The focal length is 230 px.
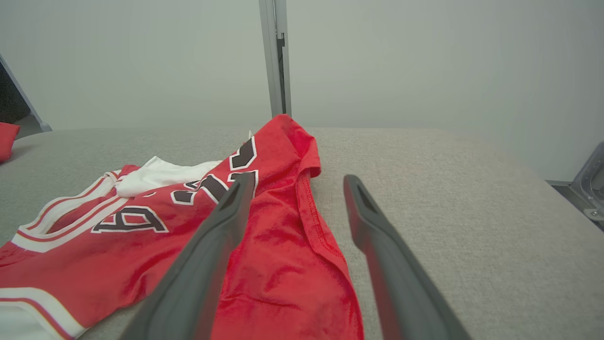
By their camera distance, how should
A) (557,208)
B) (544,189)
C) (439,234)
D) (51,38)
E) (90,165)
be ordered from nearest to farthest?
(439,234) → (557,208) → (544,189) → (90,165) → (51,38)

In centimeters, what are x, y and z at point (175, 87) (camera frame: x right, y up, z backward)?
(-39.6, 25.6, -72.6)

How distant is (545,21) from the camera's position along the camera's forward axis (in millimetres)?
519

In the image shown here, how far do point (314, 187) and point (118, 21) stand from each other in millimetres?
777

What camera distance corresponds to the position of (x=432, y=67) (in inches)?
24.16

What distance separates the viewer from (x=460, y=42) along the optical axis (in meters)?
0.572

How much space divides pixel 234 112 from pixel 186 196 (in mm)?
599

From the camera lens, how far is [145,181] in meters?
0.267

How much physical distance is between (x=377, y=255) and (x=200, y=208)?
171 mm

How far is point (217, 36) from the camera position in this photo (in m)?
0.626

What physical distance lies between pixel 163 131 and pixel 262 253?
1.306 feet

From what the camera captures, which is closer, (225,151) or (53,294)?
(53,294)

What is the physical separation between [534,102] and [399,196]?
0.690 meters

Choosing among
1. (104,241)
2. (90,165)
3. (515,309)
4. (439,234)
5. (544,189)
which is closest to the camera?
(515,309)

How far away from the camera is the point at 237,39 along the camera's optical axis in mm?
626

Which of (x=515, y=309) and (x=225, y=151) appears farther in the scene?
(x=225, y=151)

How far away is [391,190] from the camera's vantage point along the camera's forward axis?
280 mm

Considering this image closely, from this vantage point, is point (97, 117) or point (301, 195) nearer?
point (301, 195)

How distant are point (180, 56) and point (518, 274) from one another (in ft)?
2.733

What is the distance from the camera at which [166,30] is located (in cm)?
63.3

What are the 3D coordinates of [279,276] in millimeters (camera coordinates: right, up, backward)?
(-16, -83, -175)

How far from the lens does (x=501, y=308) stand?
16.7cm

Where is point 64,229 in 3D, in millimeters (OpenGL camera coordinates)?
(-236, -62, -221)
